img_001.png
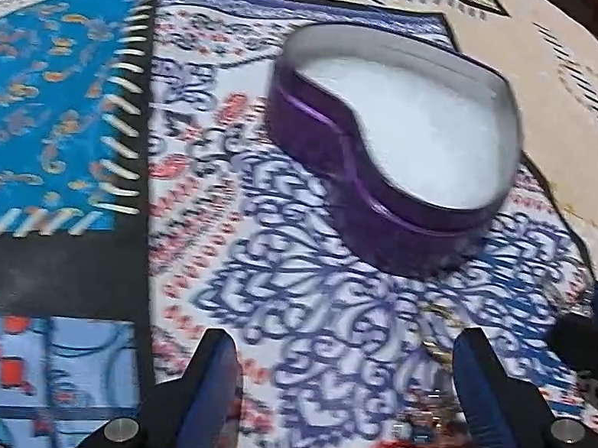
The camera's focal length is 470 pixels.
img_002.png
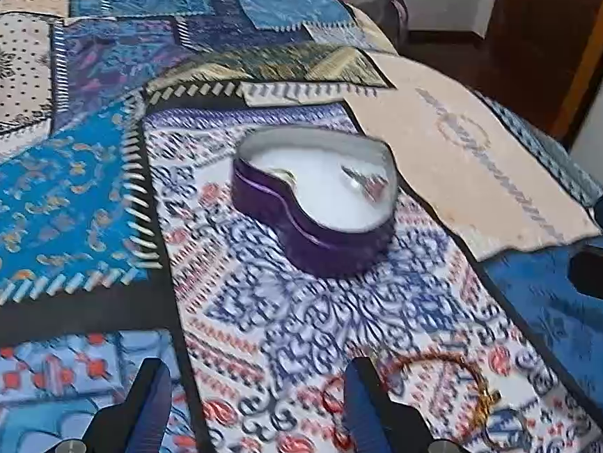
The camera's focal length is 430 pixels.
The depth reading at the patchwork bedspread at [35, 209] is 26.2 centimetres.
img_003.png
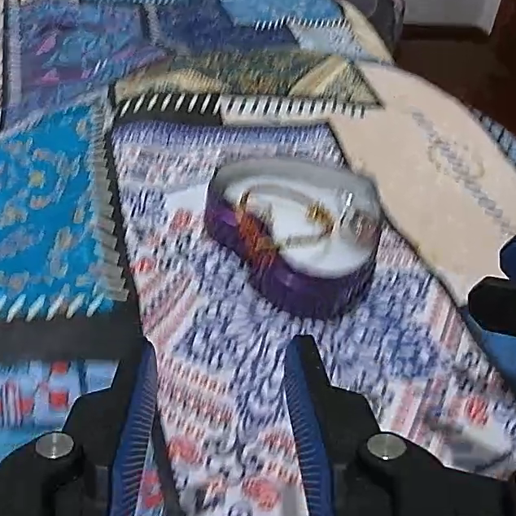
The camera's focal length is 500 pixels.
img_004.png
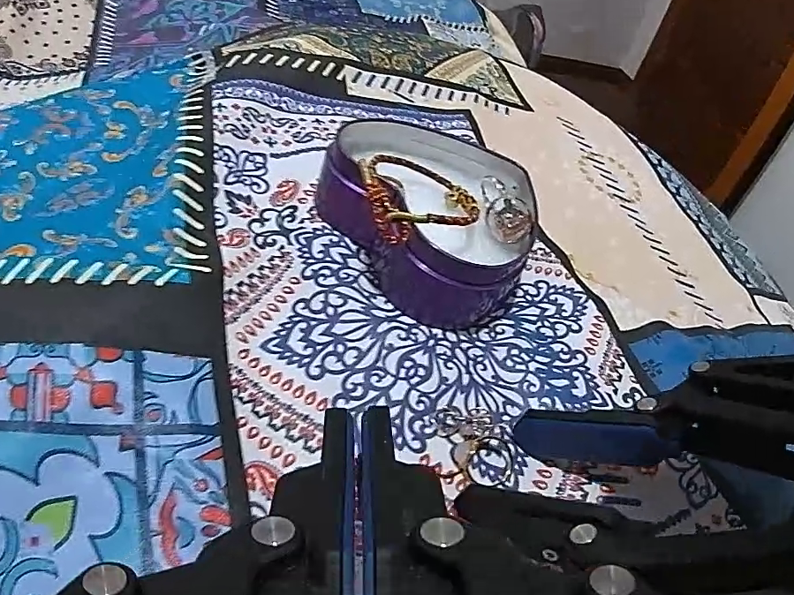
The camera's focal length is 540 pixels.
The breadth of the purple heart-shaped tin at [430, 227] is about 9.2 centimetres.
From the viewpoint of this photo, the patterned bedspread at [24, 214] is 20.7 centimetres away.
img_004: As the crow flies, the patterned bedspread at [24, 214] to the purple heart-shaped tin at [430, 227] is 17.7 centimetres.
